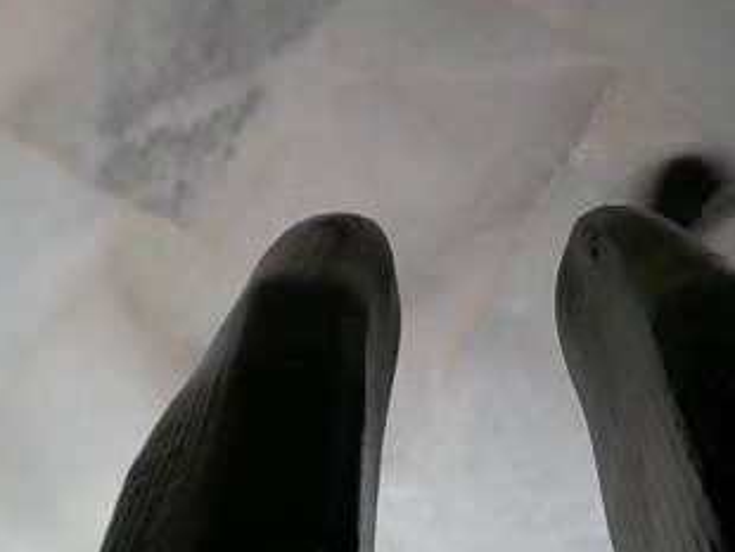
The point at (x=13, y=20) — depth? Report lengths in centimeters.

74.4 centimeters.

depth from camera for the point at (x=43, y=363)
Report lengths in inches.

30.3 inches.

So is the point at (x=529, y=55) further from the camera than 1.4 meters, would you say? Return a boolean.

False

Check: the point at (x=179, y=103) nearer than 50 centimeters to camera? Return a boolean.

False

